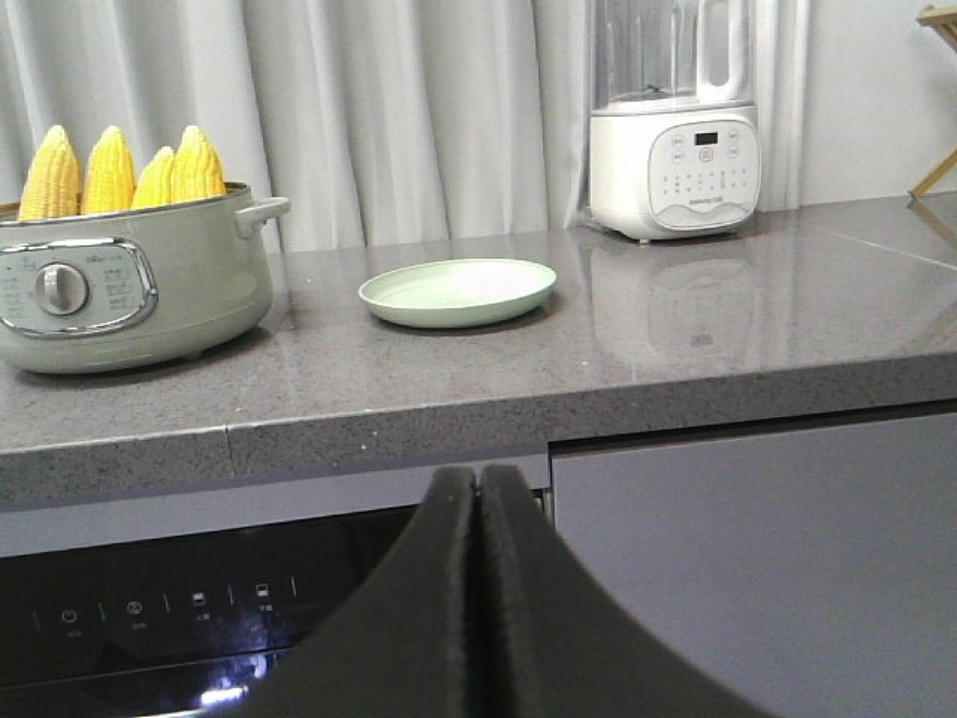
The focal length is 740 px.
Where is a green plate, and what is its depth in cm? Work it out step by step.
Position in the image: (456, 292)
Endpoints: (359, 293), (548, 293)
Apparent size = 548 - 359 = 189 px
Physical size ~ 19.3 cm
Depth = focal length * physical size / apparent size = 740 * 19.3 / 189 = 75.6 cm
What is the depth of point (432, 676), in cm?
6.4
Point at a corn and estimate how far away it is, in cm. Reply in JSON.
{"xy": [51, 187], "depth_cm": 69.8}
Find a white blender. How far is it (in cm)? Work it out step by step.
Position in the image: (676, 148)
Endpoints: (591, 120), (755, 120)
Apparent size = 755 - 591 = 164 px
Physical size ~ 21.5 cm
Depth = focal length * physical size / apparent size = 740 * 21.5 / 164 = 97.0 cm
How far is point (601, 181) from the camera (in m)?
1.041
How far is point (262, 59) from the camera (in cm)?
105.6
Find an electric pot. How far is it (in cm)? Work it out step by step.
Position in the image: (117, 290)
Endpoints: (137, 210), (154, 360)
Apparent size = sqrt((154 - 137)**2 + (360 - 210)**2) = 151 px
Physical size ~ 12.3 cm
Depth = focal length * physical size / apparent size = 740 * 12.3 / 151 = 60.3 cm
